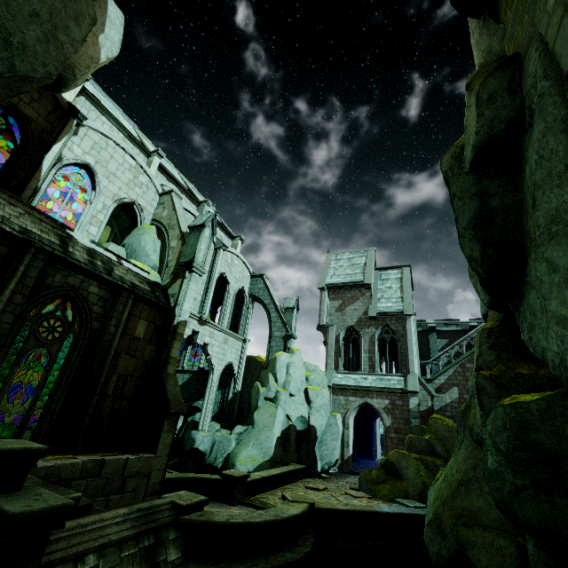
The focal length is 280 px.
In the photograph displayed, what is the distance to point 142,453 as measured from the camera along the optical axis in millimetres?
10633

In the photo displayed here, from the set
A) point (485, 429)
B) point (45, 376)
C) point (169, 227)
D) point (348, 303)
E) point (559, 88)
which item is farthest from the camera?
point (348, 303)

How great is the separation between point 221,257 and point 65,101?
12564mm

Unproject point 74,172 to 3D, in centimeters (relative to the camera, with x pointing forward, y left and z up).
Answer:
(1405, 1034, 551)

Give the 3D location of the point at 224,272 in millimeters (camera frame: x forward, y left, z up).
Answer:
(23844, 5030, 931)

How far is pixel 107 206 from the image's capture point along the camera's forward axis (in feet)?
49.8

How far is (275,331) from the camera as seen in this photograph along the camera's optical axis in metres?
24.0

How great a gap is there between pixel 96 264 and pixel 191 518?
899 cm

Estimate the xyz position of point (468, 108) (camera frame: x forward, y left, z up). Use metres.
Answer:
(7.81, -5.07, 4.82)

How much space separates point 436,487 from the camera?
374 inches

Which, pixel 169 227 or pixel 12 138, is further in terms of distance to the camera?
pixel 169 227

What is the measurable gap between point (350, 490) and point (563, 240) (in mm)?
16741

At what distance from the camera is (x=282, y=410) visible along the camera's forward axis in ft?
64.1

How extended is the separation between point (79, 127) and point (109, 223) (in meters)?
16.4

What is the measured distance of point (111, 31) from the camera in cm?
1181

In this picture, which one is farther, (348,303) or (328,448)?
(348,303)

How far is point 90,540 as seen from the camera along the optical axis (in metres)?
5.34

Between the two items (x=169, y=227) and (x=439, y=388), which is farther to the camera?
(x=439, y=388)

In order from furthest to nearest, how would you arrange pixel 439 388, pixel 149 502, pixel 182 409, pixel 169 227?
pixel 439 388 > pixel 169 227 > pixel 182 409 > pixel 149 502

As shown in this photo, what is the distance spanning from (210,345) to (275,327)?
5.61m

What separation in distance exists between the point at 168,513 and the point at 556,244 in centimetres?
1030

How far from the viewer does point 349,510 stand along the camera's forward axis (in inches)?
387

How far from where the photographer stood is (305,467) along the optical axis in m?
17.7
